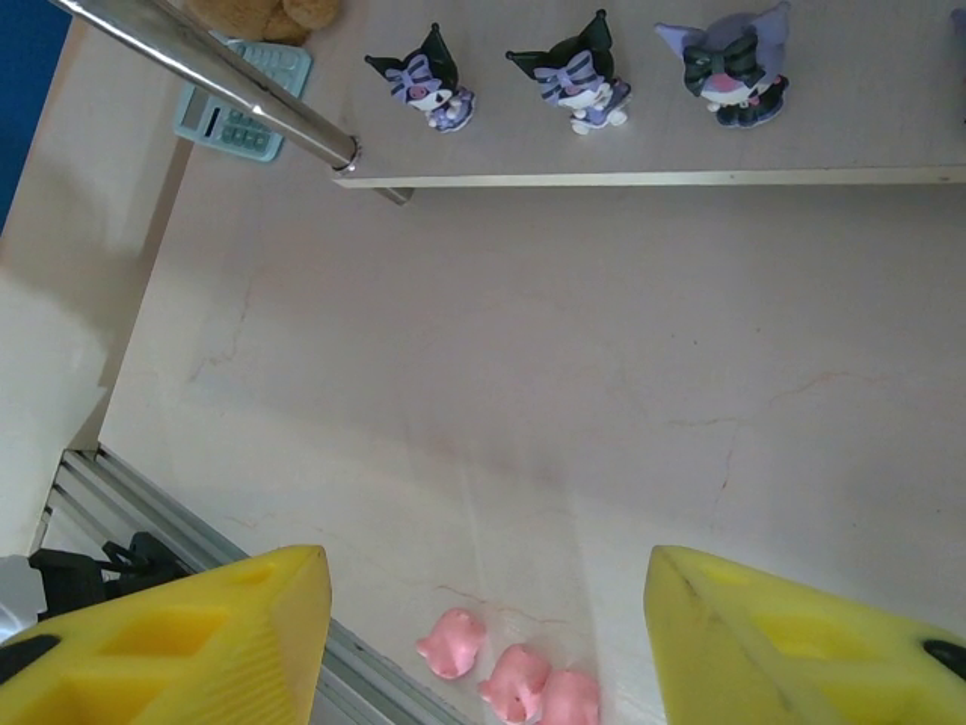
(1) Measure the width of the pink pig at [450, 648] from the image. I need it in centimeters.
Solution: Maybe 4.1 cm.
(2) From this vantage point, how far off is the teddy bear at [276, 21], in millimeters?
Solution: Maybe 589 mm.
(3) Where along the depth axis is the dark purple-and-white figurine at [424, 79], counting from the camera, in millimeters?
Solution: 332 mm.
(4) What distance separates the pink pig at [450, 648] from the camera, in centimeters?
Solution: 35.9 cm.
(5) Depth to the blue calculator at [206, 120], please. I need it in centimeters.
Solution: I'd estimate 62.8 cm.
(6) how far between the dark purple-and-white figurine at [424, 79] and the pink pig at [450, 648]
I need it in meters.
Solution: roughly 0.334 m
